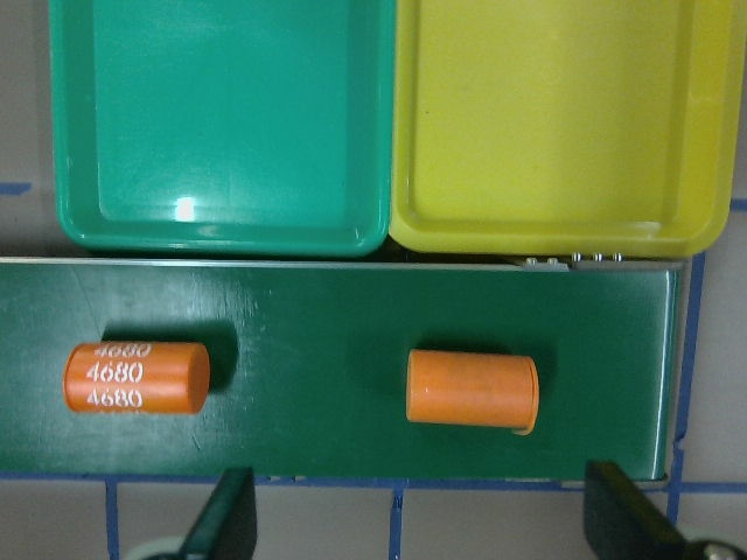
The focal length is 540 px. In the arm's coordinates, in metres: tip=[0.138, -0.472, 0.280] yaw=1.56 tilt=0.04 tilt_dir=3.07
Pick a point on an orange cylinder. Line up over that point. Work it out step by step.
Orange cylinder: pixel (110, 376)
Spot straight below the gripper: (393, 340)
Error right in the image ~ -0.187 m
Error up in the image ~ -0.014 m
Image right, in the arm's axes = (cos(yaw), sin(yaw)) = (cos(1.56), sin(1.56)) = (0.011, 1.000)
Image up, in the arm's axes = (-sin(yaw), cos(yaw)) = (-1.000, 0.011)
Move = error right * image right + error up * image up = -0.187 * (0.011, 1.000) + (-0.014) * (-1.000, 0.011) = (0.012, -0.187) m
Target = tip + move = (0.138, -0.472) + (0.012, -0.187) = (0.150, -0.659) m
Length of the move = sqrt(0.012**2 + (-0.187)**2) = 0.187 m
Lined up before moving (within 0.02 m)? 0.187 >= 0.02, so no
